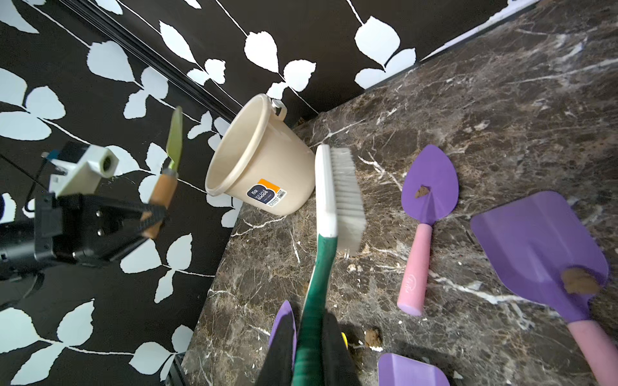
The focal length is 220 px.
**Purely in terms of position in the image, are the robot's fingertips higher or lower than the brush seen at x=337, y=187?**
The robot's fingertips are lower in the image.

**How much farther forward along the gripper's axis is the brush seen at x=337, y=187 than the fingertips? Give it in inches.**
2.6in forward.

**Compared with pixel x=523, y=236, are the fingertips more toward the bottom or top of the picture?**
The fingertips are nearer the bottom of the picture than pixel x=523, y=236.

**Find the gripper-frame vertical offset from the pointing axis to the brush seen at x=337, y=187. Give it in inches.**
It's 1.2in up.

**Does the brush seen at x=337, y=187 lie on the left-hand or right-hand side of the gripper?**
Looks like right.

